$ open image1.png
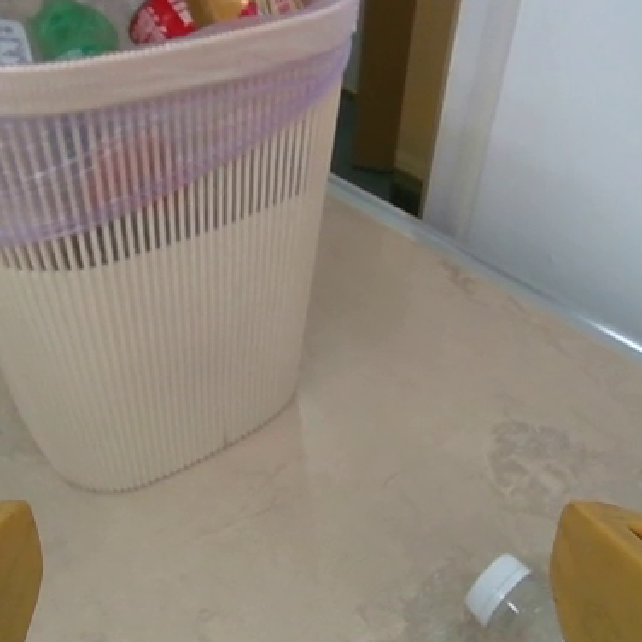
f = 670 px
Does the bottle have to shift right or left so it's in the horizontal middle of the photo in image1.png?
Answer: left
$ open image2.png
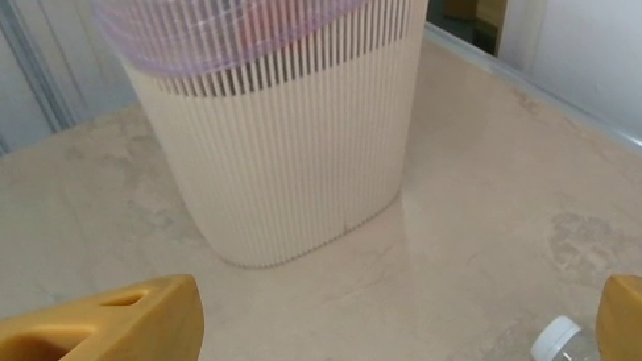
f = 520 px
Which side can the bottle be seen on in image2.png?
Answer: right
